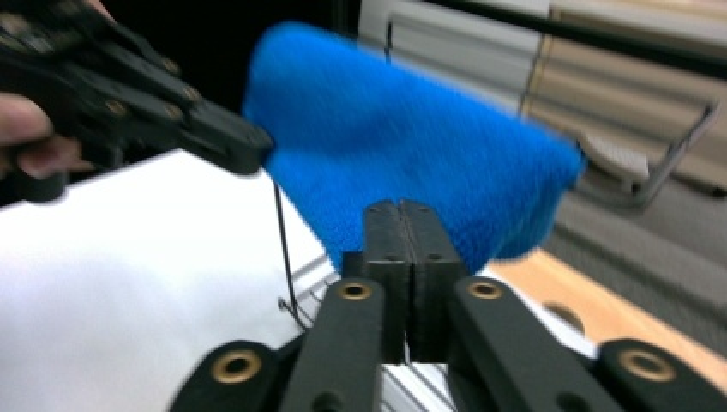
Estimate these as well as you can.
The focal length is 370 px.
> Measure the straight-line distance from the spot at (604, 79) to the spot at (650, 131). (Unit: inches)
8.4 in
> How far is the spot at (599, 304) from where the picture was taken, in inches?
16.4 in
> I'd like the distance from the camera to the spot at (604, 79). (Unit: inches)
46.3 in
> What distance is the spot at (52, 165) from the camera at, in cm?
18.7 cm
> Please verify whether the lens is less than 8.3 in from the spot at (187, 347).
no
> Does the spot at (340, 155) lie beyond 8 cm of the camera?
yes
